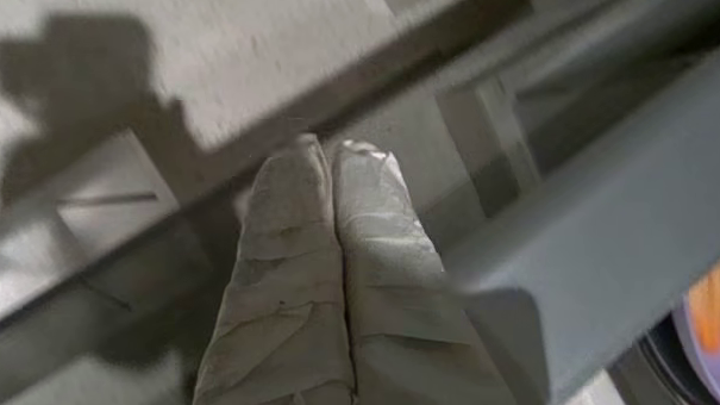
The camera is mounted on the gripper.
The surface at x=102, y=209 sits 15.2 inches from the camera.
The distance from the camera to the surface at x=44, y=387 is 14.9 inches.
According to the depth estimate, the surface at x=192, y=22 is 16.0 inches from the camera.
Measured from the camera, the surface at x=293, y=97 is 16.9 inches away.
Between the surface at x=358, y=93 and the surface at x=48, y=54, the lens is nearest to the surface at x=48, y=54.
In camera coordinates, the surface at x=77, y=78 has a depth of 15.0 inches.
